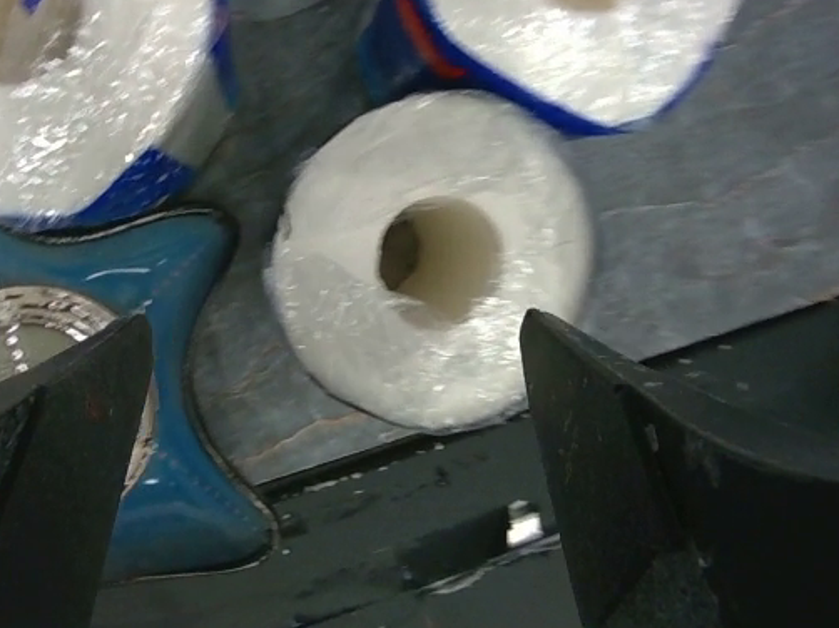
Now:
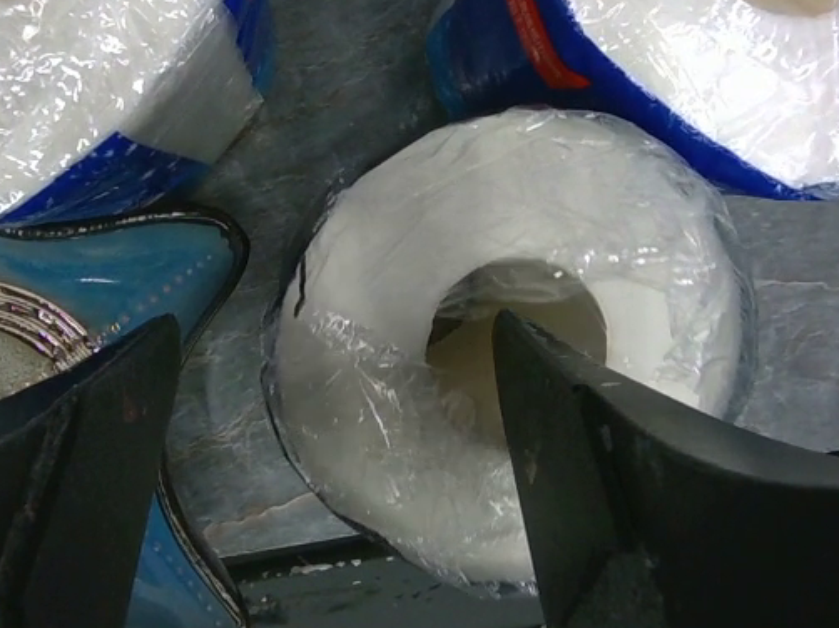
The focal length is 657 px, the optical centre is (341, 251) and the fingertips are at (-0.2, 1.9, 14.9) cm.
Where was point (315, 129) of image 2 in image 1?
[275, 133]
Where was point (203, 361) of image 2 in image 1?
[210, 330]
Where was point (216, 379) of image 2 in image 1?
[223, 343]
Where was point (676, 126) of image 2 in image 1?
[524, 93]
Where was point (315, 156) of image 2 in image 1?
[278, 154]
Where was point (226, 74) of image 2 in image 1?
[212, 98]
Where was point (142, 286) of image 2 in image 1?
[156, 274]
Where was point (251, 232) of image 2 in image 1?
[238, 219]
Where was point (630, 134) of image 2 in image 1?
[495, 102]
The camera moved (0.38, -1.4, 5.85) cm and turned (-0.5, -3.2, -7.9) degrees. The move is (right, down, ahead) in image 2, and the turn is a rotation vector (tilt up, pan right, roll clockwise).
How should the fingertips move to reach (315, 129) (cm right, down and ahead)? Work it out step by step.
Match in image 1: (275, 133)
Lens distortion: small
With the camera's turn undone = (275, 133) rotated by (0.5, 3.2, 7.9) degrees = (329, 122)
Shift in x = 329 - 315 = 14 px
Pixels from centre = 329 - 341 = -12 px
Depth = (focal length × move right - pixels from centre × move ahead) / shift = (657 × 0.38 - (-12) × 5.85) / 14 = (249.66 - (-70.2)) / 14 = 319.86 / 14 = 22.8 cm
Right of the camera = (x - centre x) × depth / focal length = (315 - 341) × 22.8 / 657 = -0.9 cm
Down from the camera = (y - centre y) × depth / focal length = (129 - 251) × 22.8 / 657 = -4.2 cm
From the fingertips = (right, down, depth) - fingertips = (-0.9, -4.2, 22.8) - (-0.2, 1.9, 14.9) = (-0.7, -6.1, 7.9) cm
Between the fingers? no
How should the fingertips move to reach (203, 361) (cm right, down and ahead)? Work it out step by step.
Match in image 1: (210, 330)
Lens distortion: small
With the camera's turn undone = (210, 330) rotated by (0.5, 3.2, 7.9) degrees = (239, 307)
Shift in y = 307 - 361 = -54 px
Pixels from centre = 307 - 251 = 56 px
Depth = (focal length × move down - pixels from centre × move ahead) / shift = (657 × (-1.4) - 56 × 5.85) / (-54) = (-919.8 - 327.6) / (-54) = -1247.4 / (-54) = 23.1 cm
Right of the camera = (x - centre x) × depth / focal length = (203 - 341) × 23.1 / 657 = -4.9 cm
Down from the camera = (y - centre y) × depth / focal length = (361 - 251) × 23.1 / 657 = 3.9 cm
From the fingertips = (right, down, depth) - fingertips = (-4.9, 3.9, 23.1) - (-0.2, 1.9, 14.9) = (-4.7, 2.0, 8.2) cm
Between the fingers? no
